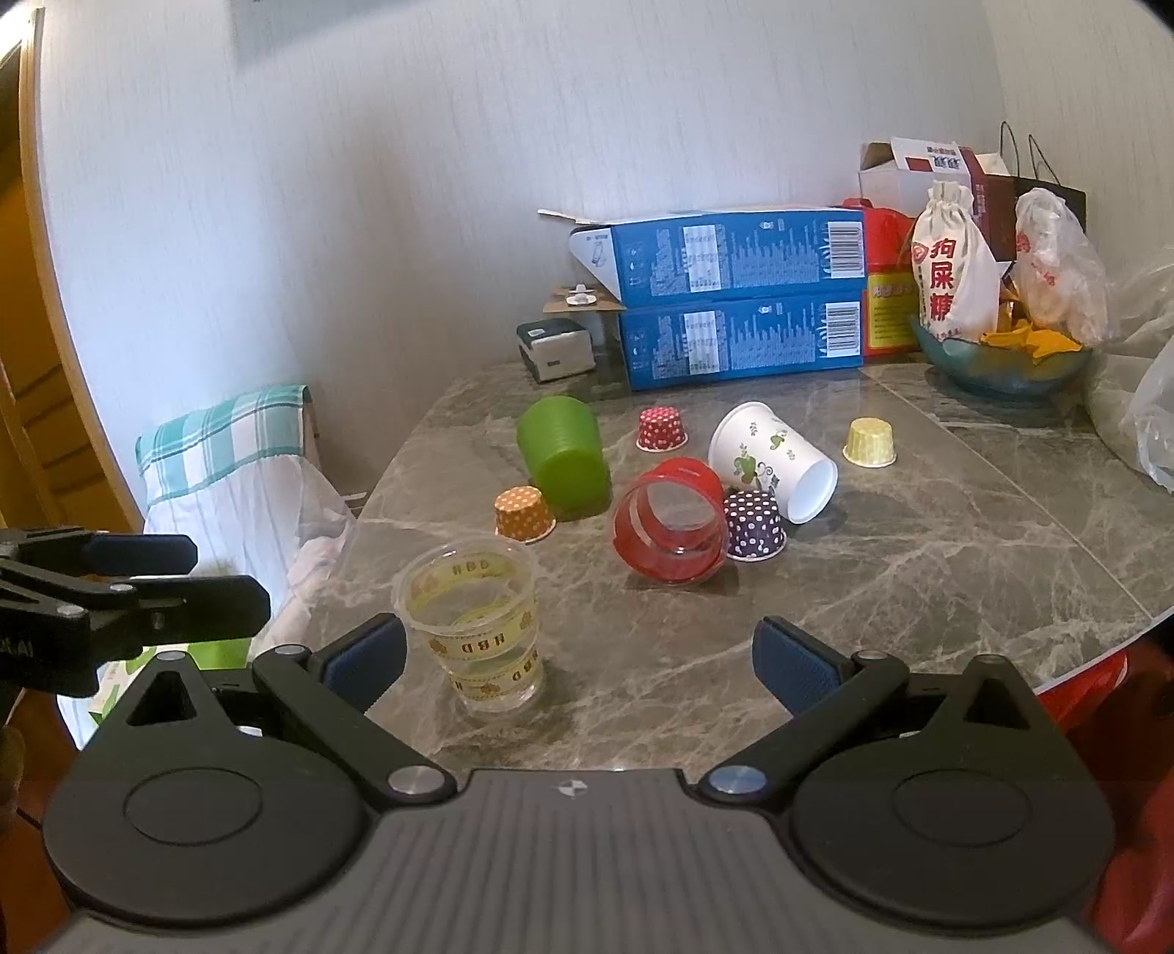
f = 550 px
Does the orange dotted paper cup at pixel (523,514) sit sideways between the white paper cup at pixel (756,452) and the image's left edge? Return JSON. Answer: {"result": "yes"}
If the two objects switched spots, which would shift right in the camera's view, the white paper cup at pixel (756,452) or the green cup at pixel (560,445)? Return JSON. Answer: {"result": "the green cup"}
